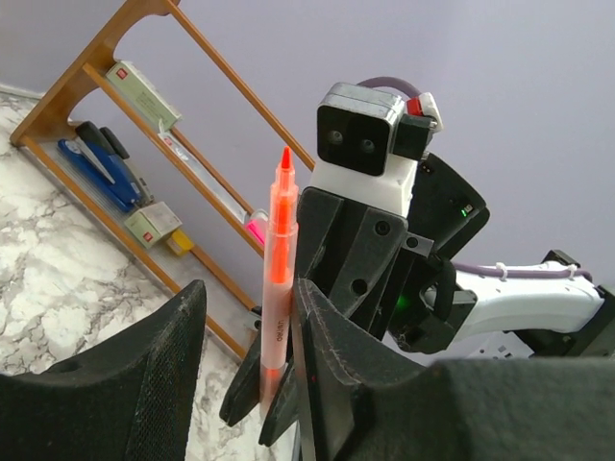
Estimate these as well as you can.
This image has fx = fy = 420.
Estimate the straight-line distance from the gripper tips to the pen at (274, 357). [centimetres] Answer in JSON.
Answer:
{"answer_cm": 3.5}
